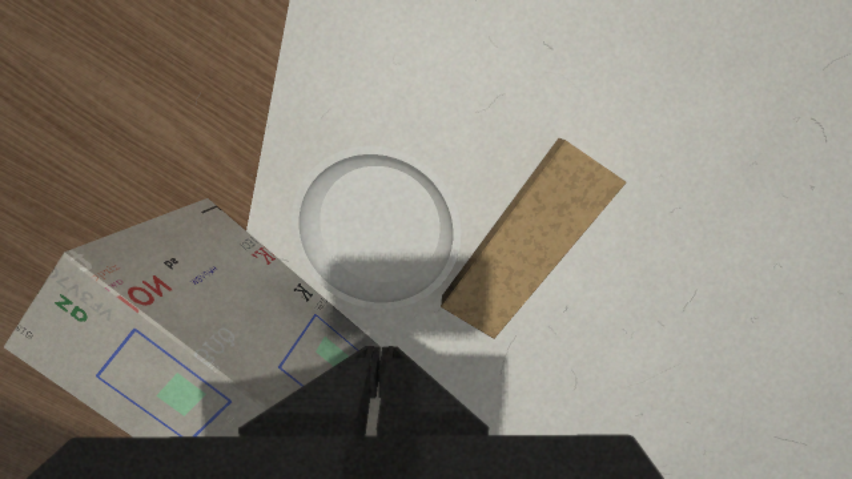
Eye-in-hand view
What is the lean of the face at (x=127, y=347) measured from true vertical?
90°
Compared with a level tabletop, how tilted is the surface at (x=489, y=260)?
1°
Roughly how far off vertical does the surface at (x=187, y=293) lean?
0°
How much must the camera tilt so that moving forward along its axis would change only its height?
20°
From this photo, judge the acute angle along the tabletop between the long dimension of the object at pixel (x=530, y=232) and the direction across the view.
58°
